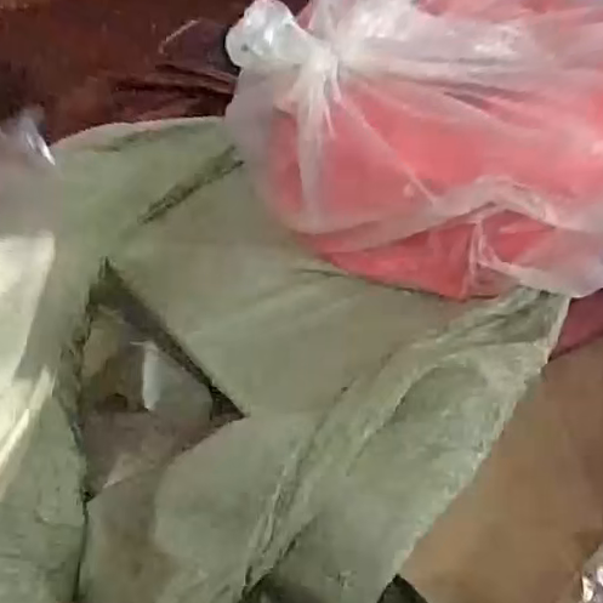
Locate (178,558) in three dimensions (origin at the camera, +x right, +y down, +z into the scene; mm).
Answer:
(-102, 214, 540)

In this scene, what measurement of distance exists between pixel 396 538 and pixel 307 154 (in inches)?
10.47

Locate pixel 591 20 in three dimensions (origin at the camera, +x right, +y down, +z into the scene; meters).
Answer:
(0.209, -0.200, 0.559)

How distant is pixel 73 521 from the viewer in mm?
642

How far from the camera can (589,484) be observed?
463 millimetres

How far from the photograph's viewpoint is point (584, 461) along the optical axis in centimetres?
47.6

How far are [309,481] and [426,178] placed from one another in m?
0.211

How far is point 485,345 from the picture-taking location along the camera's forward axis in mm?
480

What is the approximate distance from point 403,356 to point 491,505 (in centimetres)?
11.7

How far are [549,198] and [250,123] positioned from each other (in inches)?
9.49

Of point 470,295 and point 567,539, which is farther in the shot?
point 470,295

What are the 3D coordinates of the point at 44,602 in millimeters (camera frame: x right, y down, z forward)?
(-242, 283, 595)

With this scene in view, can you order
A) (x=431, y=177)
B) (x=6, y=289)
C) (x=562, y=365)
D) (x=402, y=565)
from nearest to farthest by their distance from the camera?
(x=6, y=289)
(x=402, y=565)
(x=431, y=177)
(x=562, y=365)

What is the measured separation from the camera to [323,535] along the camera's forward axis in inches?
17.51

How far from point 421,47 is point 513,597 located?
38.3cm

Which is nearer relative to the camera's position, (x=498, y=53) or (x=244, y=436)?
(x=244, y=436)

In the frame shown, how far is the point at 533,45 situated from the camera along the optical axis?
54.3cm

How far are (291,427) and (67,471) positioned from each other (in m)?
0.307

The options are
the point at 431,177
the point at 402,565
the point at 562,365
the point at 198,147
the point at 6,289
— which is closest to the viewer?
the point at 6,289

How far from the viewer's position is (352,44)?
515 mm

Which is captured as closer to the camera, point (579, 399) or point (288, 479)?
point (288, 479)

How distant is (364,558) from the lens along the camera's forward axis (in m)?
0.431

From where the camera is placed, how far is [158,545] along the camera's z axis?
1.812 feet
